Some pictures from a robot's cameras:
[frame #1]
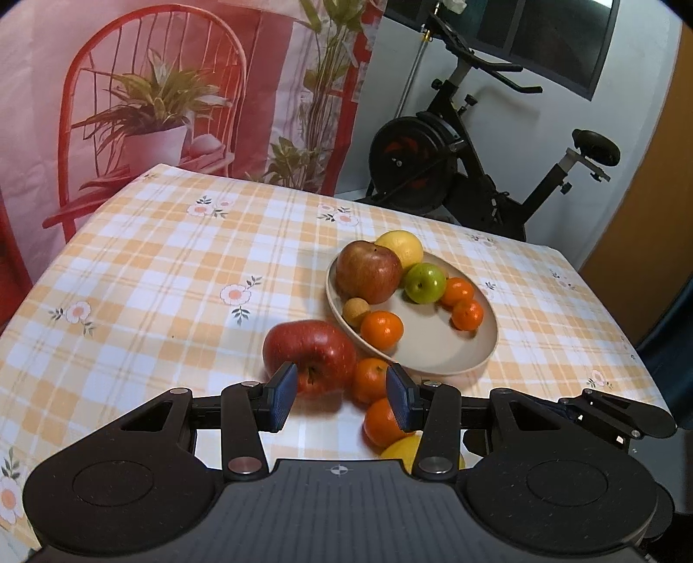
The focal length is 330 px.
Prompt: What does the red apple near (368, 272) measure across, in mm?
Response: 66

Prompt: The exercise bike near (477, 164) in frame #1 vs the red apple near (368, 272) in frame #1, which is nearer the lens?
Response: red apple

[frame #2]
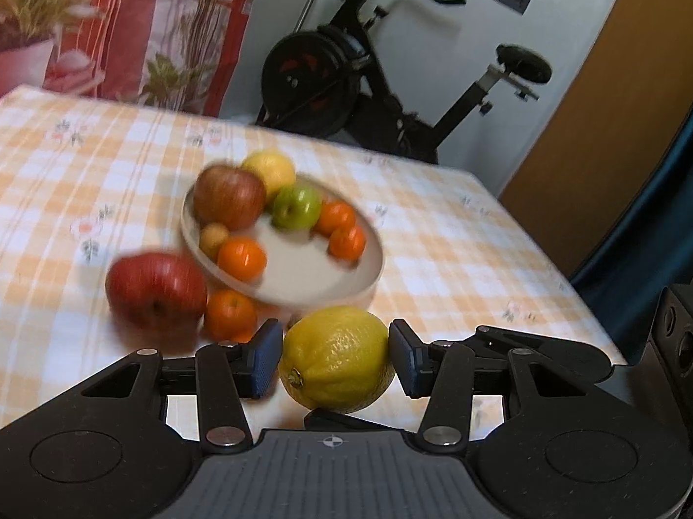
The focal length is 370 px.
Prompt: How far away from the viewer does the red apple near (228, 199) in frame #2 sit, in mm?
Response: 292

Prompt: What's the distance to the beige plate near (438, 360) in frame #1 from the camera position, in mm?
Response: 303

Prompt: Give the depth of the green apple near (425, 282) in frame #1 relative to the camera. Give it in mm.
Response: 335

